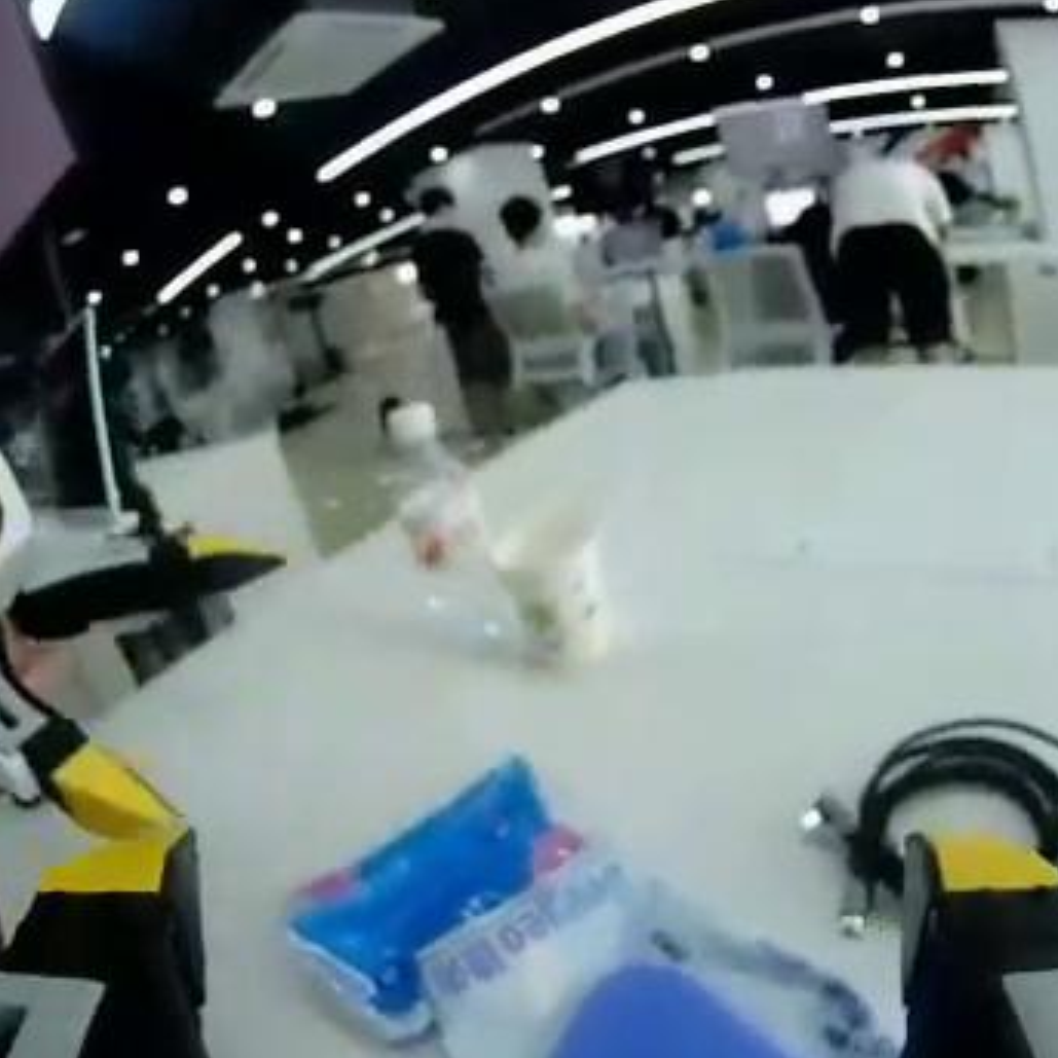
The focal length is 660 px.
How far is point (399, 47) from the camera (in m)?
2.617
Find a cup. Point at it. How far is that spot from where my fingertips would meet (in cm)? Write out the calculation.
Where the fingertips would meet: pixel (601, 826), depth ≈ 12.8 cm
Cup: pixel (550, 556), depth ≈ 40.3 cm
Ahead = object depth − fingertip depth = 40.3 − 12.8 = 27.5 cm
Right of the fingertips ≈ -0.9 cm
Down from the fingertips ≈ -5.7 cm
Distance = √(ahead² + right² + down²) = √(27.5² + (-0.9)² + (-5.7)²) = 28.1 cm
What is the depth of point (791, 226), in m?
2.119
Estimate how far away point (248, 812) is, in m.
0.360
